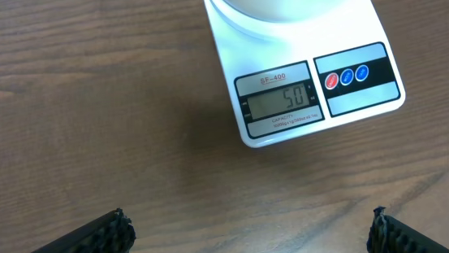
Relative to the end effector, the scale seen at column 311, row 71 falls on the right.
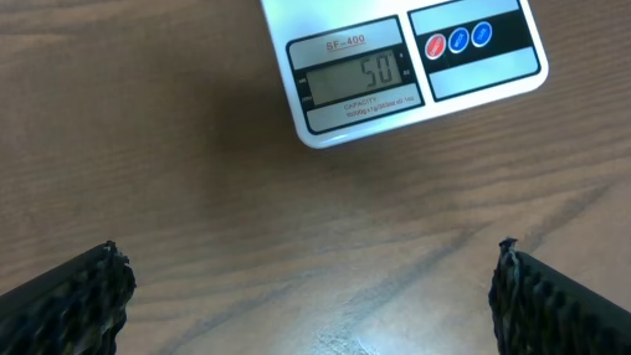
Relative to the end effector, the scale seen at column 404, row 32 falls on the right.
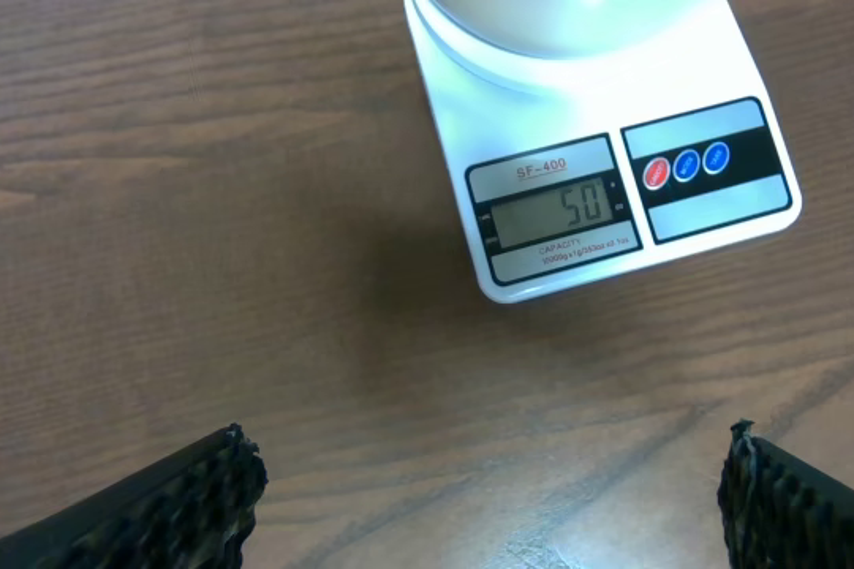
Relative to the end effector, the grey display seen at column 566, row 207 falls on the right.
